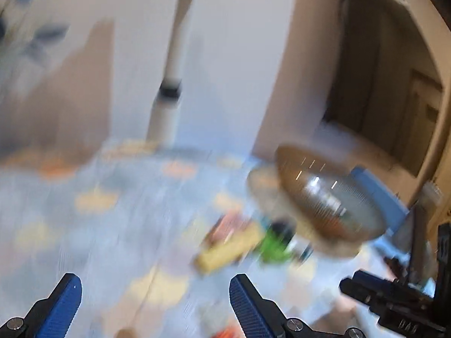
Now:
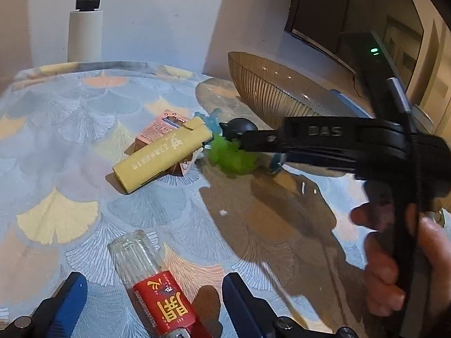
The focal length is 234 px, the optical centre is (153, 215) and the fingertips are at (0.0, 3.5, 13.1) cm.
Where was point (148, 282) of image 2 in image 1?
[222, 334]
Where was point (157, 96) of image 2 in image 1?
[219, 189]
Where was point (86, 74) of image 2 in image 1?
[163, 159]
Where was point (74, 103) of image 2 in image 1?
[160, 191]
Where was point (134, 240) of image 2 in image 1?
[213, 307]
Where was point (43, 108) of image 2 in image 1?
[134, 191]
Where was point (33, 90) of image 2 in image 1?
[121, 168]
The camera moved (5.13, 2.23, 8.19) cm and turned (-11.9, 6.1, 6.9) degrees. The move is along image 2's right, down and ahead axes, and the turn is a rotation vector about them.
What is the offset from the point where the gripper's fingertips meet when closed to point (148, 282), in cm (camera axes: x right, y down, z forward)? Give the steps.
In image 1: (222, 334)
Lens distortion: too large to triangulate
Estimated depth ≈ 11.7 cm
Right of the camera ≈ -0.2 cm
Down from the camera ≈ 3.5 cm
From the fingertips = (right, down, depth) - fingertips = (-0.2, 3.5, 11.7) - (0.0, 3.5, 13.1) = (-0.2, 0.0, -1.4) cm
Between the fingers? yes
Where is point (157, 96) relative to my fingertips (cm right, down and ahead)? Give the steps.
In image 1: (219, 189)
Lens distortion: too large to triangulate
Estimated depth ≈ 26.0 cm
Right of the camera ≈ 0.5 cm
Down from the camera ≈ -14.5 cm
From the fingertips = (right, down, depth) - fingertips = (0.5, -14.5, 26.0) - (0.0, 3.5, 13.1) = (0.5, -18.0, 12.9) cm
Between the fingers? no
